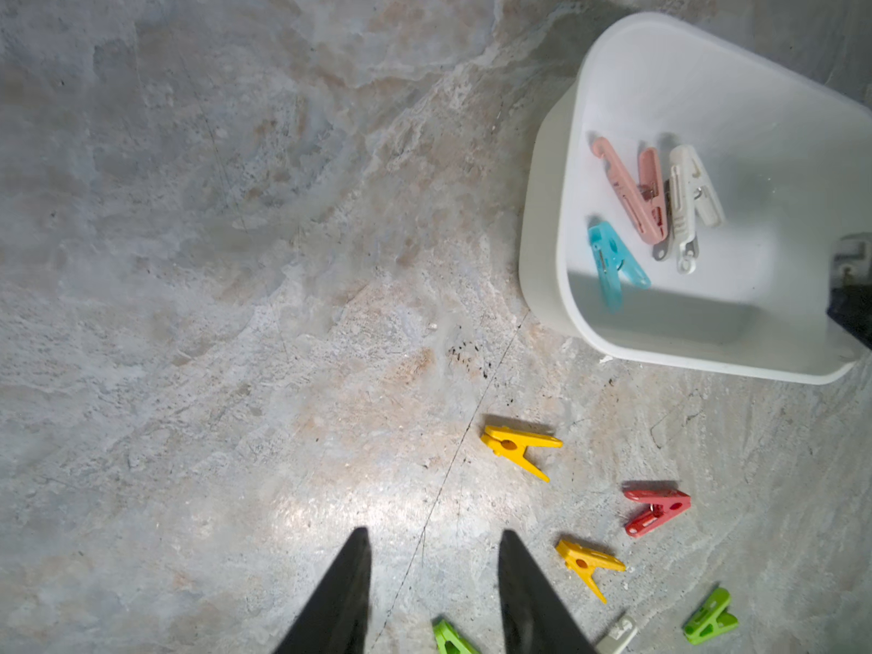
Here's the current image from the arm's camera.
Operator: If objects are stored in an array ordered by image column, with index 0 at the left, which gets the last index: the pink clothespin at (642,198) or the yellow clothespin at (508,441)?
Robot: The pink clothespin
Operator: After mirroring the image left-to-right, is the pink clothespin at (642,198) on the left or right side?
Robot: Left
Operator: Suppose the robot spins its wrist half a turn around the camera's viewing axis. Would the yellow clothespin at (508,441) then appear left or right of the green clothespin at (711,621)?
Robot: Right
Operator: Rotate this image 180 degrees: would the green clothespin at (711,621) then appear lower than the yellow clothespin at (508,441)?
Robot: No
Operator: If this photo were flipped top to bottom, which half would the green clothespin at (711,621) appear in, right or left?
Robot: Right
